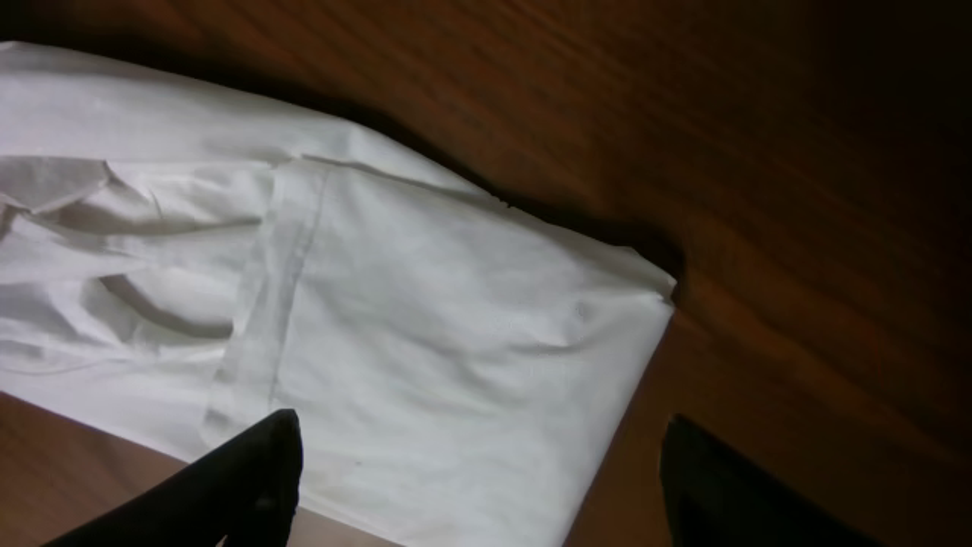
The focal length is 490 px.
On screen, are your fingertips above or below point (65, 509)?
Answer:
In the photo, the fingertips are above point (65, 509).
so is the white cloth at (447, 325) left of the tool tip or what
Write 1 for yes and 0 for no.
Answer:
1
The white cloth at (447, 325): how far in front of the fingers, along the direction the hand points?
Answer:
About 5.6 in along the axis.
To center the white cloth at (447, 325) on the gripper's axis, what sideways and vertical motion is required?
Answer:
It's 0.7 in to the left and 2.3 in down in the gripper's frame.
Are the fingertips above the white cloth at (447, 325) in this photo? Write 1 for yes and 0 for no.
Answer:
0.
